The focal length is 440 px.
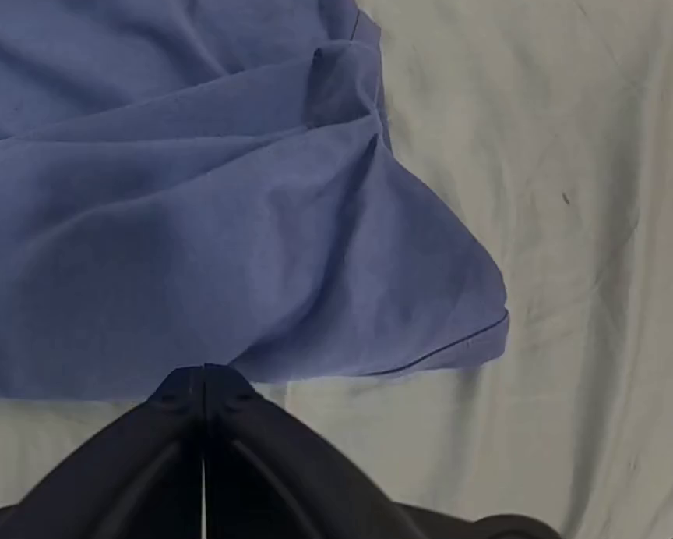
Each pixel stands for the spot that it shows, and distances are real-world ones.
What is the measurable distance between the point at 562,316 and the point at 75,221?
0.211 metres

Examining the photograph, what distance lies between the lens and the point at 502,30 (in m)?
0.247

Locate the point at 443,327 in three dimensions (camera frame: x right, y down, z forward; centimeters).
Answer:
(4.2, 2.2, 17.0)

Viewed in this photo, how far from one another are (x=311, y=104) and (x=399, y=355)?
0.118 meters

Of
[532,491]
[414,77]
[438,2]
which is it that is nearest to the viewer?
[532,491]

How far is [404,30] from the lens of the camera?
0.237 meters

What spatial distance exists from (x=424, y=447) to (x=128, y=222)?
14.2 centimetres

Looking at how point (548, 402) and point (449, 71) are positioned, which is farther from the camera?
point (449, 71)

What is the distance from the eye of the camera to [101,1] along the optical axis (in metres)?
0.207

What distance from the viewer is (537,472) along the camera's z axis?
0.526 feet

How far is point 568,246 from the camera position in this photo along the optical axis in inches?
7.72

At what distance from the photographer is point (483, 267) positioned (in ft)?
0.594

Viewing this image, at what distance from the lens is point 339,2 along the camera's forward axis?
227mm

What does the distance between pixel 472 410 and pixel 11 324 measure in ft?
0.616

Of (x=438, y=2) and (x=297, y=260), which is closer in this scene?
(x=297, y=260)

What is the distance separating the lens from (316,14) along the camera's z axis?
0.744ft

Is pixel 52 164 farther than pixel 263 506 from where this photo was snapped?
Yes

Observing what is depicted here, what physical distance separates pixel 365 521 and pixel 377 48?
224mm

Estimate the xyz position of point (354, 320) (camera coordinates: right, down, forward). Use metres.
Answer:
(0.007, 0.019, 0.165)

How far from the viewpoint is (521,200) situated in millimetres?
202

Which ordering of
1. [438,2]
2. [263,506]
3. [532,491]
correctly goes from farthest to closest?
1. [438,2]
2. [532,491]
3. [263,506]

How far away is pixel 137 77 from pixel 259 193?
0.346ft

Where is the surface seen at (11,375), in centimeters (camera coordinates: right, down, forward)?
(-12.8, 5.0, 14.5)
